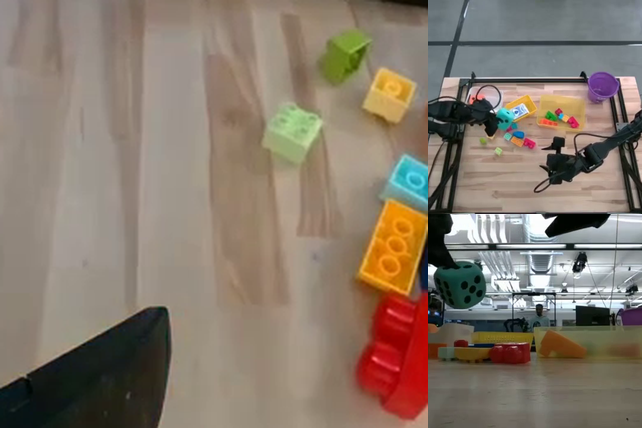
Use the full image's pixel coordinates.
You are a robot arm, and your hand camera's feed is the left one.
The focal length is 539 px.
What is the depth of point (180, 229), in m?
0.322
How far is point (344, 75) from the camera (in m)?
0.437
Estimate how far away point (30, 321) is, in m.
0.270
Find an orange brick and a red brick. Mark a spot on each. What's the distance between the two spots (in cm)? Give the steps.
Orange brick: pixel (395, 247), depth ≈ 33.4 cm
Red brick: pixel (407, 351), depth ≈ 28.8 cm
Offset in the image plane ≈ 5.6 cm
Depth offset = 33.4 - 28.8 = 4.6 cm
Total distance = √(offset in the image plane² + depth offset²) = √(5.6² + 4.6²) = 7.2 cm
